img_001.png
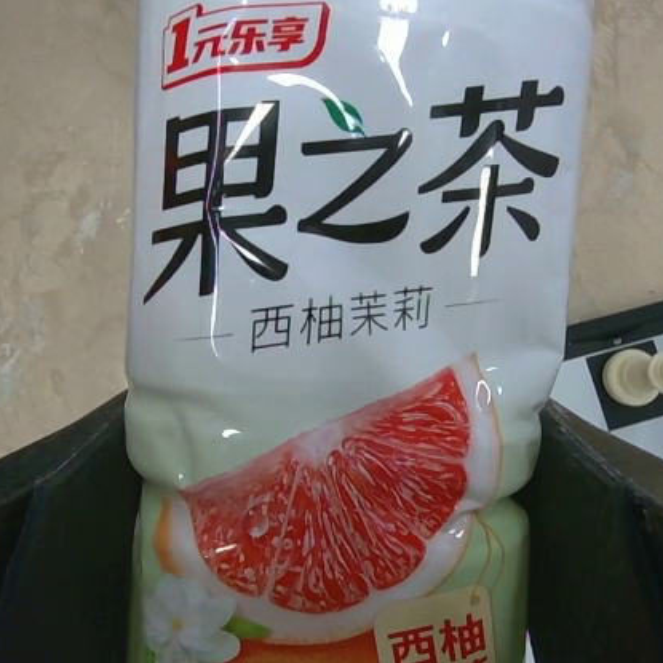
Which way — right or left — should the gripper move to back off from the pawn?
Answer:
left
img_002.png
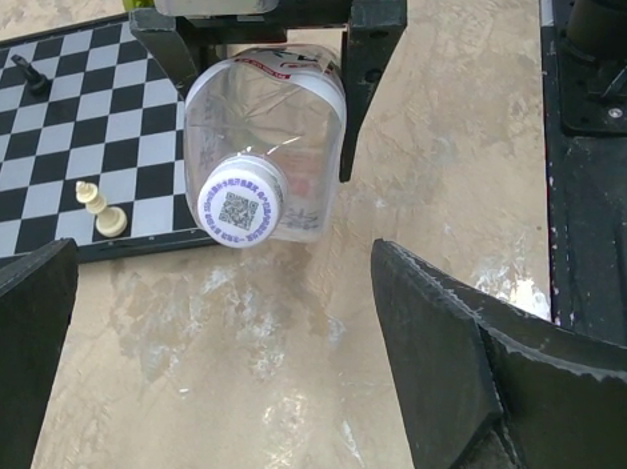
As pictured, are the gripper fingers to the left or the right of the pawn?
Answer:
right
